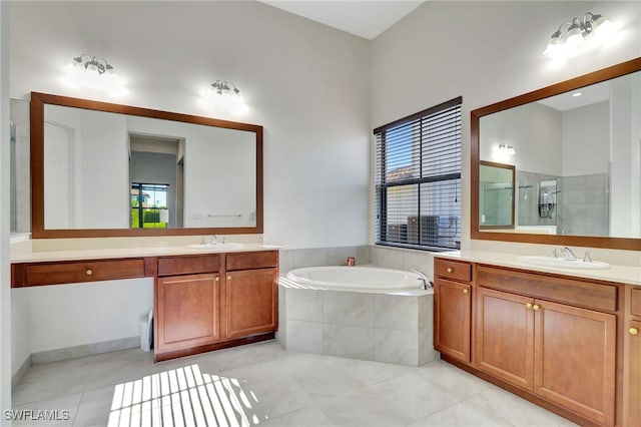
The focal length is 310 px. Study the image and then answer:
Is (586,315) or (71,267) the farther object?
(71,267)

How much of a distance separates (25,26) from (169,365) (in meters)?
2.72

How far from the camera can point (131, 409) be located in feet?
6.05

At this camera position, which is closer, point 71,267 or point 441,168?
point 71,267

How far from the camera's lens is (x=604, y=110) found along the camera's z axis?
195 centimetres

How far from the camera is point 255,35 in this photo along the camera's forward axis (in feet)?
10.5

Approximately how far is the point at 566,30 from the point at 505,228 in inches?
54.6

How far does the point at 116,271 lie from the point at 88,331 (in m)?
0.78

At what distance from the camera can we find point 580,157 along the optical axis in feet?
6.75

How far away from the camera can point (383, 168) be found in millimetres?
3842

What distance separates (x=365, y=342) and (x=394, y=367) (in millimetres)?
272

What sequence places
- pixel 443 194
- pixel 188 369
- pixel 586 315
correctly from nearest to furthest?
1. pixel 586 315
2. pixel 188 369
3. pixel 443 194

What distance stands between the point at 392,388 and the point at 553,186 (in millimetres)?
1769

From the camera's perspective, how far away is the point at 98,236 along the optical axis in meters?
2.51

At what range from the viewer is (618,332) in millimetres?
1522

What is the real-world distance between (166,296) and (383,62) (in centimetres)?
334

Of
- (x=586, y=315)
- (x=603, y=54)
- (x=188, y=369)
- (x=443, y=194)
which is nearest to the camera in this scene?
(x=586, y=315)

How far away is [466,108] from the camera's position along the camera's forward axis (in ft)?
9.10

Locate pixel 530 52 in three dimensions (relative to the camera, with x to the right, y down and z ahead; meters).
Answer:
(1.54, -1.18, 2.30)

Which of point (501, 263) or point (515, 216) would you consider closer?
point (501, 263)

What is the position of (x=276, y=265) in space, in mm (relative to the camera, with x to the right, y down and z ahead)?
(-398, 472, 2875)

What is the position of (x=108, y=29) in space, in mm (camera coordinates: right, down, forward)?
(-1723, -1495, 2557)

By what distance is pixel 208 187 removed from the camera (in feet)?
9.80
